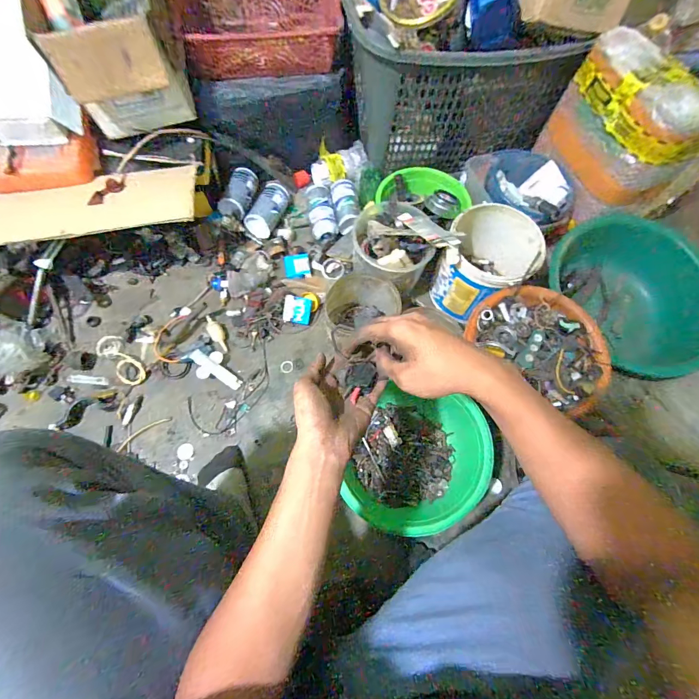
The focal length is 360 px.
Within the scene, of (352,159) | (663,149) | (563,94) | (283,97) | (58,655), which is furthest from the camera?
(352,159)

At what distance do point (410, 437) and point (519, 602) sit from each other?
0.356 m

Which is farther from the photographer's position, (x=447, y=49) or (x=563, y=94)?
(x=563, y=94)

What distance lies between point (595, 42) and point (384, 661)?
3.368 ft

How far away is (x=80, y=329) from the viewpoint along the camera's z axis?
80.2 cm

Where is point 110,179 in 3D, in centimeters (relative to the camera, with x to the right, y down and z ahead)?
(-47.7, -33.9, 73.2)

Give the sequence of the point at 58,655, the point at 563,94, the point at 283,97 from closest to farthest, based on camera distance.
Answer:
the point at 58,655 → the point at 563,94 → the point at 283,97

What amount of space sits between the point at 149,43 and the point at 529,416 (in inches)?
34.26

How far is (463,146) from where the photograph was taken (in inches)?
34.49

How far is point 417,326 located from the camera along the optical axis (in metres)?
0.352

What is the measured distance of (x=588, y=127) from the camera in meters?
0.724

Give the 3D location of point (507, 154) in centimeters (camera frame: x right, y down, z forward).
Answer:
(38.2, -46.9, 87.6)

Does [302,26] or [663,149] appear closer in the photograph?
[663,149]

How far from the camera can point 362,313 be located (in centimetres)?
80.9

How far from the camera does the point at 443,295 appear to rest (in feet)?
2.616

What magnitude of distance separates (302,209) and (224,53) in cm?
32.7

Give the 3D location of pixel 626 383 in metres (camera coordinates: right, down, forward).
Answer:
(0.633, 0.079, 0.811)

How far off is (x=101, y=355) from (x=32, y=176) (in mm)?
366

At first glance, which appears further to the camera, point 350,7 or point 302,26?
point 302,26

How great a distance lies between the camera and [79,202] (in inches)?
27.58

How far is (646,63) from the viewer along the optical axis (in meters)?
0.644

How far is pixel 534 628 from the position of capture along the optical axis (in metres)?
0.320

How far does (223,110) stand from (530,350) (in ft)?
2.677
